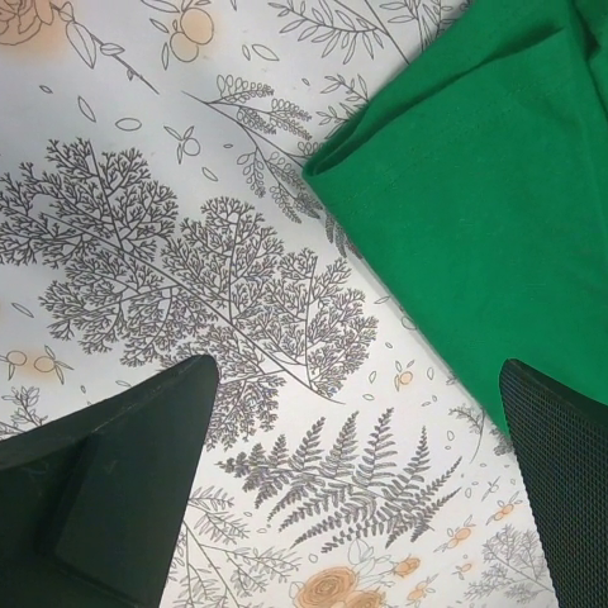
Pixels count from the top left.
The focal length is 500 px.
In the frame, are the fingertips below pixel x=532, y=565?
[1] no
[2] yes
[1]
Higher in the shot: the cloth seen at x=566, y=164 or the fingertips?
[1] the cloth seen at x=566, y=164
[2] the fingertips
[1]
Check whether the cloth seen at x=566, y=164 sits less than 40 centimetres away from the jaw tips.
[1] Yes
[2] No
[1]
